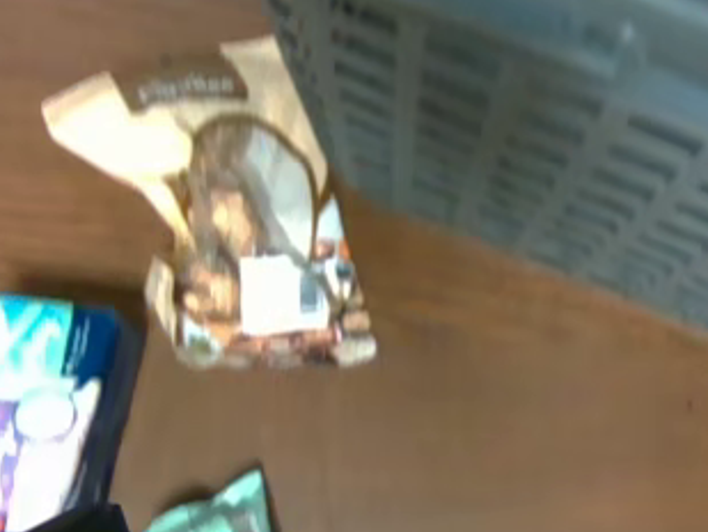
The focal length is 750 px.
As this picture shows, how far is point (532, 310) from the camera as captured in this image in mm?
460

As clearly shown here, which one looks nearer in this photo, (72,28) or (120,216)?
(120,216)

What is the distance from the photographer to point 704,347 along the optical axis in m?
0.450

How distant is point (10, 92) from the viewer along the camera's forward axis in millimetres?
507

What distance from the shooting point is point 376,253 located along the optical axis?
0.472 meters

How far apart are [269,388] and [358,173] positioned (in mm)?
136

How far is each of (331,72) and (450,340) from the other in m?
0.209

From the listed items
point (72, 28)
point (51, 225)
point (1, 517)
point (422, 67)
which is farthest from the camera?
point (72, 28)

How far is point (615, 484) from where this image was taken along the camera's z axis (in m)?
0.426

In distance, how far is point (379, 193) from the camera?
0.453 meters

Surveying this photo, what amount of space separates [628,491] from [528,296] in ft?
0.440

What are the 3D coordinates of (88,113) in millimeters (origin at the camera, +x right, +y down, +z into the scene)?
(-147, -86, 455)

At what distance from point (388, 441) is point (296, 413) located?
2.18 inches

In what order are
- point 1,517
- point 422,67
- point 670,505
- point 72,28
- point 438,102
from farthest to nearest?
1. point 72,28
2. point 670,505
3. point 1,517
4. point 438,102
5. point 422,67

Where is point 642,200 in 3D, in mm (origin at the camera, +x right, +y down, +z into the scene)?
(115, -26, 283)

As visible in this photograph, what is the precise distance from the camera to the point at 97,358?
401mm

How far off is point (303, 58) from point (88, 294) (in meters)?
0.233

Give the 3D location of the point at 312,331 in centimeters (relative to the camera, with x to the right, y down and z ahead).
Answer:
(-2.2, 3.8, 44.3)

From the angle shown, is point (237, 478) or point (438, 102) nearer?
point (438, 102)

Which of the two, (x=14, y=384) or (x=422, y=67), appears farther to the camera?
(x=14, y=384)

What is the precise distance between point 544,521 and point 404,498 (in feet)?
0.273

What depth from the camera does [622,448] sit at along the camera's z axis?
43.3 centimetres

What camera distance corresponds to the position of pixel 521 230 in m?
0.400
